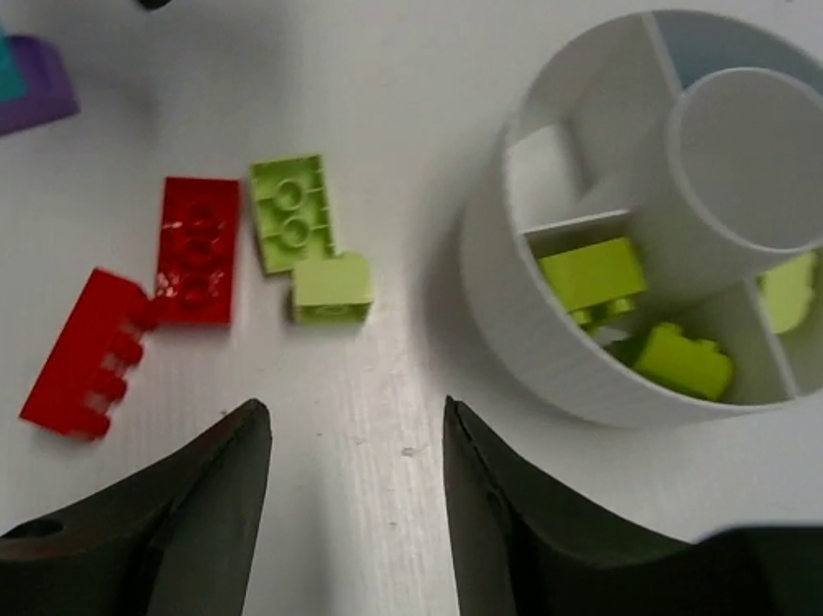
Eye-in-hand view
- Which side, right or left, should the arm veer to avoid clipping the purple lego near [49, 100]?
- Right.
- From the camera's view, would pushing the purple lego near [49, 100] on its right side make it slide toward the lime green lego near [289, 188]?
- No.
